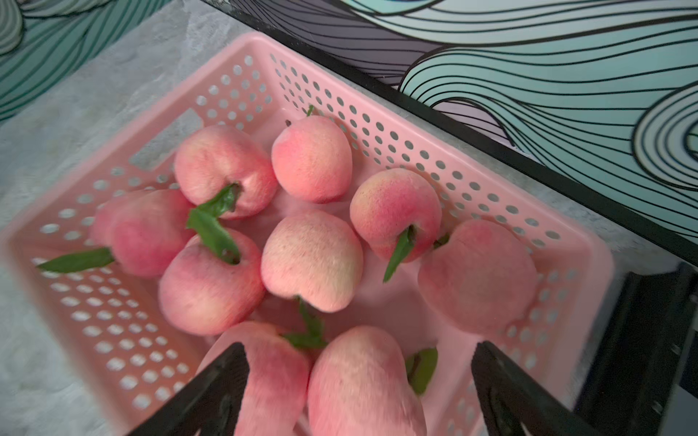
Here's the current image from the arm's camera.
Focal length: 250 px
Q: How far must the end effector move forward until its tips are level with the peach near (313,253)? Round it.
A: 0.08 metres
Q: Relative to my fingertips, how far to the side is the shallow pink perforated plastic basket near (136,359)? Round it.
A: left by 0.15 metres
Q: How far does the hand have to reach forward to get level with the shallow pink perforated plastic basket? Round it.
A: 0.04 metres
Q: how much to nudge the hand left or right for the peach near (313,253)
Round it.
A: left by 0.03 metres
Q: Determine the vertical component, in the gripper camera image, of the shallow pink perforated plastic basket's offset from the gripper's pointing line. Round it.
A: down by 0.07 metres
